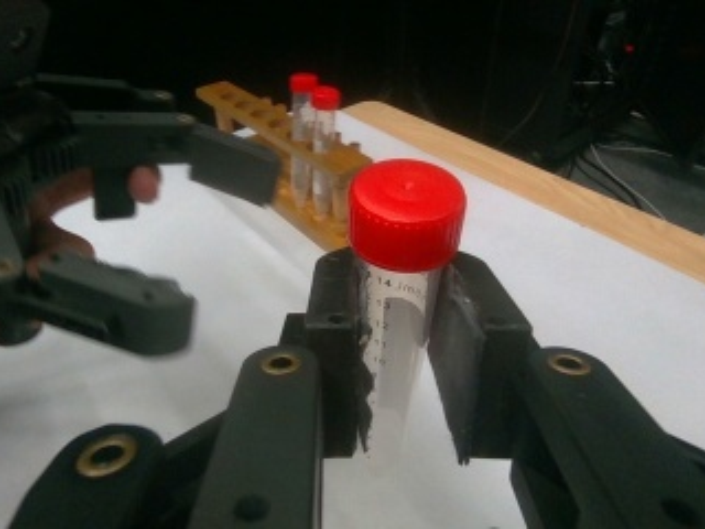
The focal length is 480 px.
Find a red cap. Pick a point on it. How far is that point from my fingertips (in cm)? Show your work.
Where the fingertips would meet: at (387, 291), depth: about 11.2 cm
Red cap: at (408, 212), depth: about 7.2 cm
Forward = object depth - fingertip depth = 7.2 - 11.2 = -4.0 cm
Right of the fingertips: about 0.0 cm
Down from the fingertips: about -1.4 cm
Total distance = sqrt(forward^2 + right^2 + down^2) = sqrt((-4.0)^2 + 0.0^2 + (-1.4)^2) = 4.2 cm
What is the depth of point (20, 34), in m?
0.169
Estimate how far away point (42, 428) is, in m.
0.292
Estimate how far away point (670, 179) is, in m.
1.661
